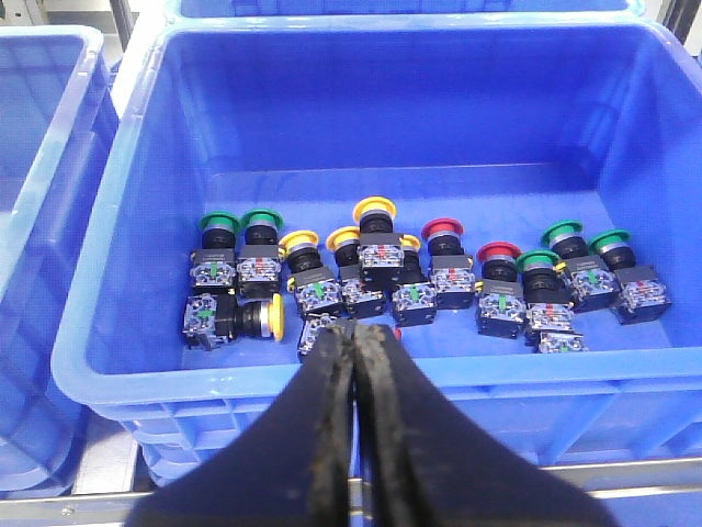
[request] Say whether point <111, 376> sits closer to the lens than point <20, 318> does. Write 1 for yes and 0 for no.
[reply] 1
[request] What's the distance to point <233, 167> from the camera position?
[reply] It's about 55 centimetres away.
[request] how far between point <111, 376> and point <20, 318>
[reply] That's roughly 9 centimetres.
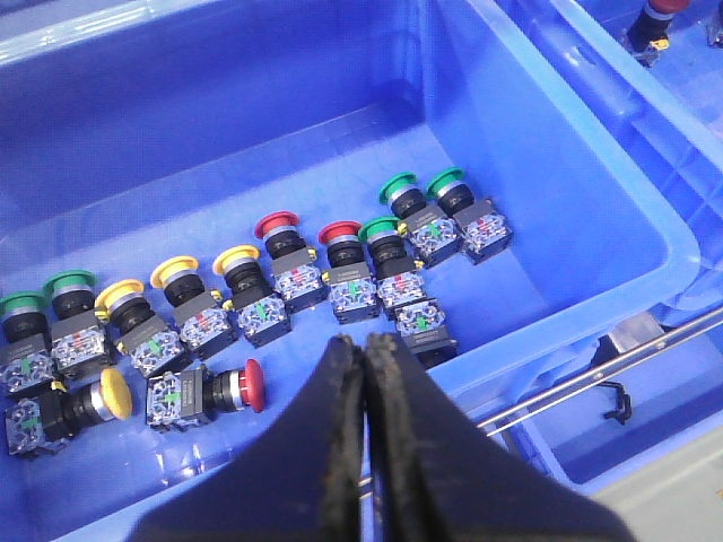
[request] Say whether point <60, 302> sits closer to the lens than point <654, 168> does. Write 1 for yes and 0 for no.
[reply] 0
[request] What's the distance to point <464, 253> from the camera position?
[reply] It's about 45 centimetres away.
[request] how far between point <654, 168> and point <145, 474>
[reply] That's roughly 39 centimetres.
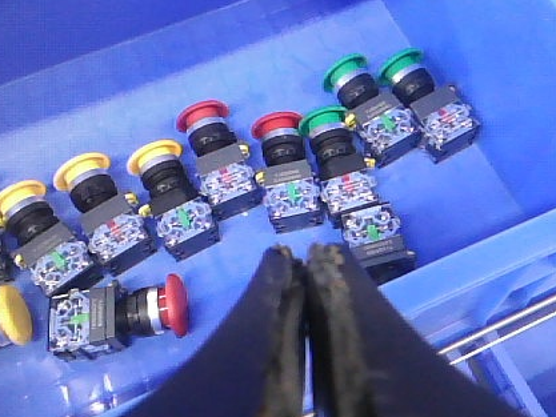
[request] Say whether point <270, 253> sits closer to the lens than point <7, 259> does. Write 1 for yes and 0 for no.
[reply] 1
[request] What's the distance to point <531, 316> from the camera position?
[reply] It's about 40 centimetres away.
[request] how far between point <431, 268> and point <120, 43>
[reply] That's roughly 35 centimetres.
